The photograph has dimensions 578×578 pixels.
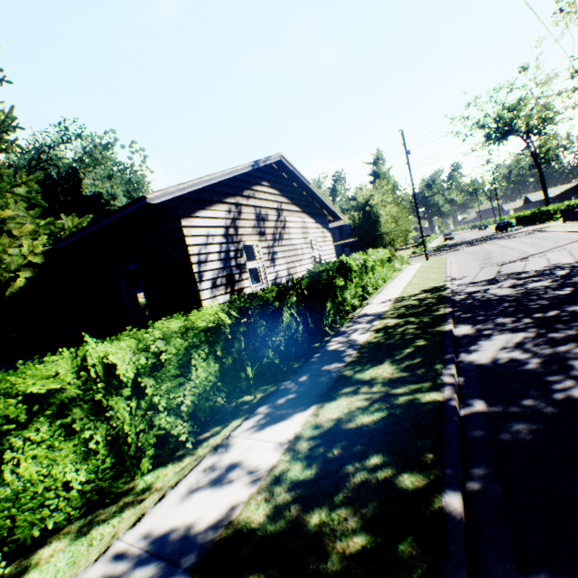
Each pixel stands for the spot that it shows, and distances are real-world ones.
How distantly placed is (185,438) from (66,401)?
184 cm

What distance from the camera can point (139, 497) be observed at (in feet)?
12.6

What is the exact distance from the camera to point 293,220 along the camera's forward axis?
1223 centimetres

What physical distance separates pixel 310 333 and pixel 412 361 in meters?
2.91

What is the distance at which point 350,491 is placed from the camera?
3010 millimetres

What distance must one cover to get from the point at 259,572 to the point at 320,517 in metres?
0.69

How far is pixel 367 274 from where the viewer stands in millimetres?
15086

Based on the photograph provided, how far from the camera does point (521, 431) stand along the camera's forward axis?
11.3ft

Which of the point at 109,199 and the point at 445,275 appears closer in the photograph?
the point at 445,275

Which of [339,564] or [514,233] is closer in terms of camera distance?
[339,564]

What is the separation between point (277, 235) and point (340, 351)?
5.35 m

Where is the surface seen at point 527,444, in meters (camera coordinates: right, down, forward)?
(2.67, 1.74, 3.23)

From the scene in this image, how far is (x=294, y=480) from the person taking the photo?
132 inches

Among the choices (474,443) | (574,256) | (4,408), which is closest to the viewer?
(4,408)

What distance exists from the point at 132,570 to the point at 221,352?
318 cm

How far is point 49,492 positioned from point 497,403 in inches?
225

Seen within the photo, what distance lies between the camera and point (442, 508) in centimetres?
259

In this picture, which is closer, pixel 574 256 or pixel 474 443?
pixel 474 443

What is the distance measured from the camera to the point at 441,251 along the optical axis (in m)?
35.3

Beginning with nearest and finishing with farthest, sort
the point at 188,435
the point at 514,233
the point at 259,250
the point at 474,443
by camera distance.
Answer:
the point at 474,443
the point at 188,435
the point at 259,250
the point at 514,233

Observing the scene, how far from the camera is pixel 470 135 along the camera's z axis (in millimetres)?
47781

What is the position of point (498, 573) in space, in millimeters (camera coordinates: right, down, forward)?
(1543, 2093, 2123)

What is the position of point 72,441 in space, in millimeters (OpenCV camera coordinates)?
(-2650, 1865, 3541)
